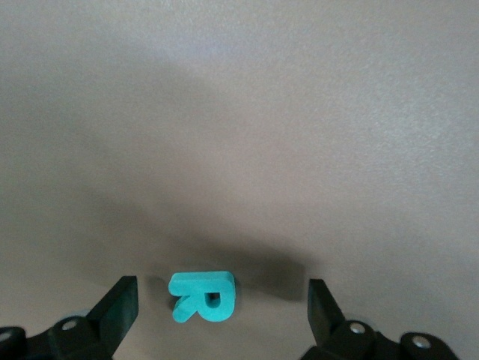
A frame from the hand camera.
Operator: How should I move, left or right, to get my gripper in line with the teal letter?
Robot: Left.
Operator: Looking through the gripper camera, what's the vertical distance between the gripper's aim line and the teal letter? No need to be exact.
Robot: Up: 1 cm.
